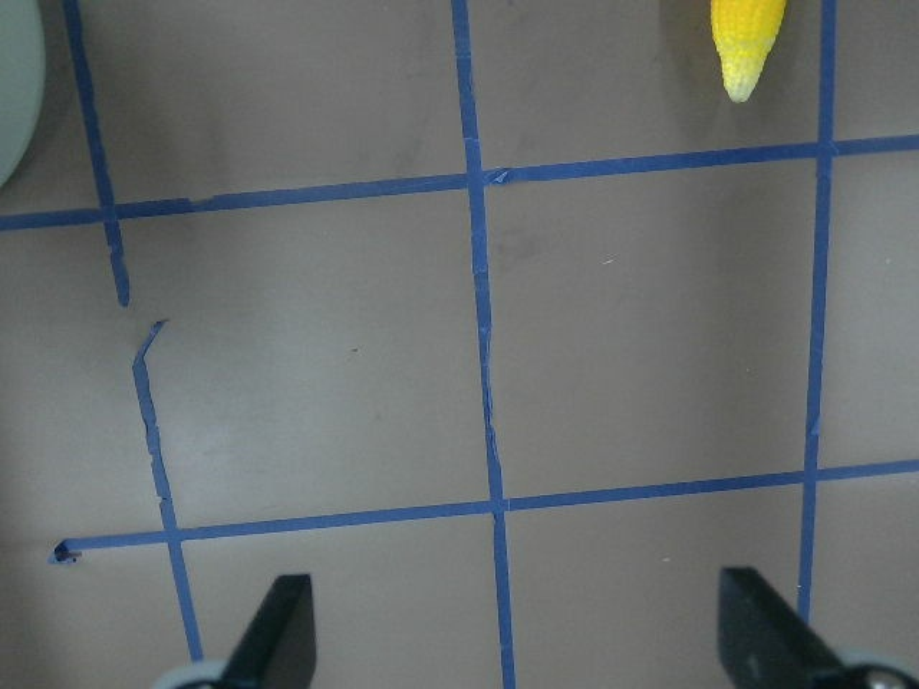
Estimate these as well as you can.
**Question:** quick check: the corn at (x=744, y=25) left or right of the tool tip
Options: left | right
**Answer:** right

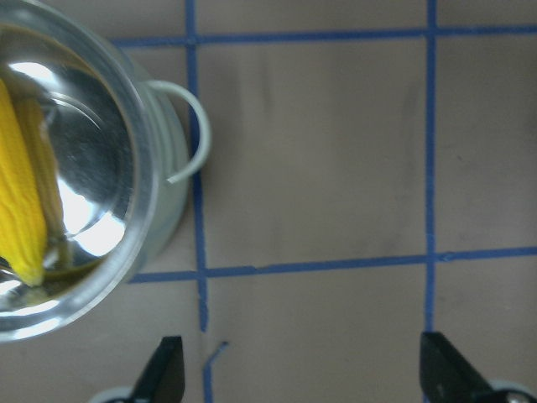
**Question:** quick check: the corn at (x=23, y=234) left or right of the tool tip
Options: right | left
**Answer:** left

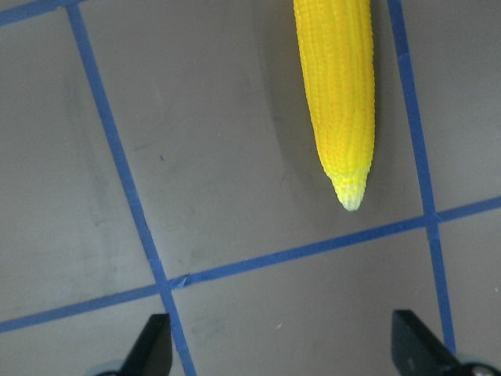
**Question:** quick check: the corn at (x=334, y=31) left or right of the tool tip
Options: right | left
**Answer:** right

